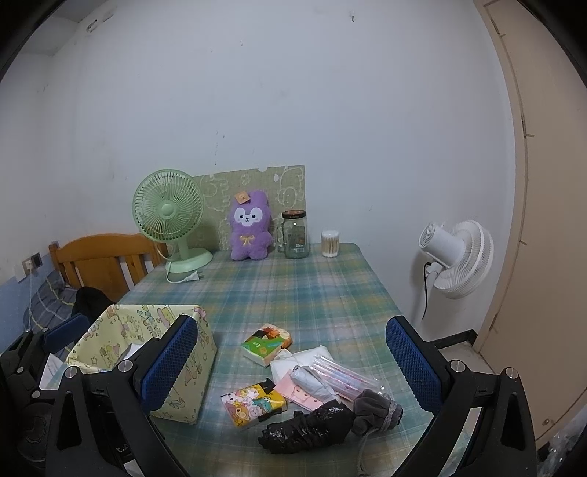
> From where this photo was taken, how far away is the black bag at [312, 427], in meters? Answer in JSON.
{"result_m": 0.192}
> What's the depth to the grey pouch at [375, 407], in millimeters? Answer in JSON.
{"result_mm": 196}
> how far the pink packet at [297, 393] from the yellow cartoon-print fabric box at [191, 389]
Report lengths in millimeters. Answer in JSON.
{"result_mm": 135}
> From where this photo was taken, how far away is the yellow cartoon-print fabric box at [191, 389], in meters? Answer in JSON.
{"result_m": 0.228}
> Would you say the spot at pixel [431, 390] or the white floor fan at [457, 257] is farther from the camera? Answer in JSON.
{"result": "white floor fan at [457, 257]"}
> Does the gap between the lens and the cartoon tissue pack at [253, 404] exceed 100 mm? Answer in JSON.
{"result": true}
